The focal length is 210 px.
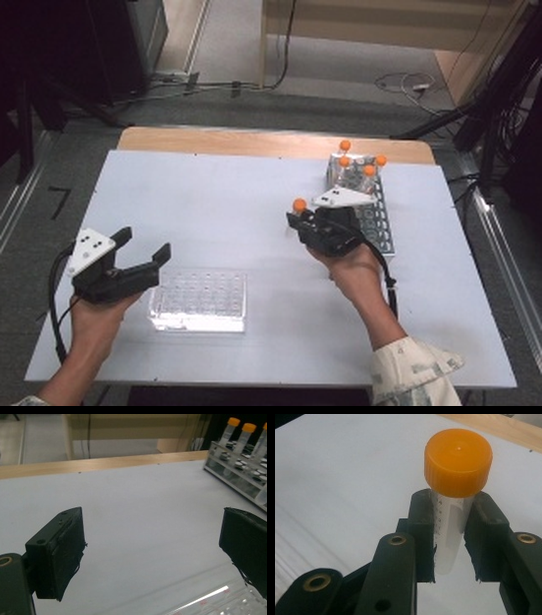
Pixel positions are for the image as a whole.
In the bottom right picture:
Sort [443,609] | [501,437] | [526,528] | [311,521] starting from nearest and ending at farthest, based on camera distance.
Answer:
[443,609] → [526,528] → [311,521] → [501,437]

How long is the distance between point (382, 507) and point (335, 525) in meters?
0.06

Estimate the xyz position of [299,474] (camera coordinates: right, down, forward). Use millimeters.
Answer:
(-159, -59, 336)

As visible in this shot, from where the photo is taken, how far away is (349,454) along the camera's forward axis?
0.35m

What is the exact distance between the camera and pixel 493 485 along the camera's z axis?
0.28 meters

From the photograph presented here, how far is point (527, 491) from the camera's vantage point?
0.866 feet

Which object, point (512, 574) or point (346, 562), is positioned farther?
point (346, 562)

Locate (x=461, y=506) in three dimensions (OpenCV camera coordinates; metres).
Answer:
(0.017, -0.003, 0.068)

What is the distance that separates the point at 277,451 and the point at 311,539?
0.662 ft

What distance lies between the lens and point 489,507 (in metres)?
0.07

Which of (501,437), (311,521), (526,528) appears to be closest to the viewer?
(526,528)

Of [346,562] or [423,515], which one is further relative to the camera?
[346,562]

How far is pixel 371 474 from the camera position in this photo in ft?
1.04

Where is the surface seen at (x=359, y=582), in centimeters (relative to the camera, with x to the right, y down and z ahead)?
(-1.4, 2.0, 6.5)

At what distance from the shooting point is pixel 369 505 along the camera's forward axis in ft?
0.93

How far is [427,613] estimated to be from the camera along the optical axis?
0.654 feet

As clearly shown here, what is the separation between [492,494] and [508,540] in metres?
0.22

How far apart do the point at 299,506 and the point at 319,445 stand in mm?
130

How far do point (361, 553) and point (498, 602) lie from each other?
15.2cm

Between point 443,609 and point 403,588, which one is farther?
point 443,609

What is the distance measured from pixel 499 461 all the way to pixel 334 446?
0.27m

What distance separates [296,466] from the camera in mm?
347

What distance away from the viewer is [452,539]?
8.5 cm
